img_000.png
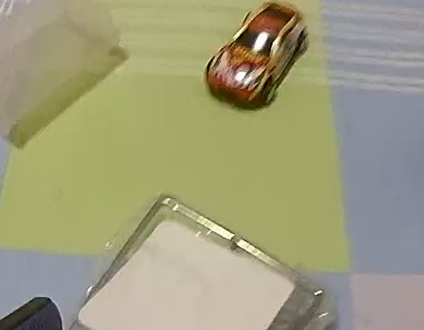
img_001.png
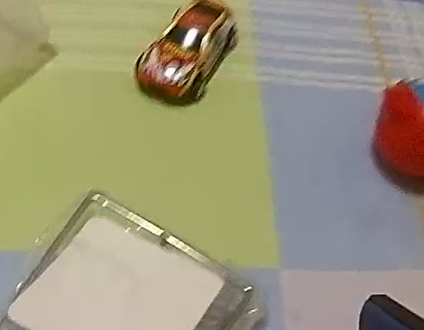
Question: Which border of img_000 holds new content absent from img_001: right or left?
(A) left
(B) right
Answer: A

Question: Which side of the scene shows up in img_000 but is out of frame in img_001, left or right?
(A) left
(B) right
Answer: A

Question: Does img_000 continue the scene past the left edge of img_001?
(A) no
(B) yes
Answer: B

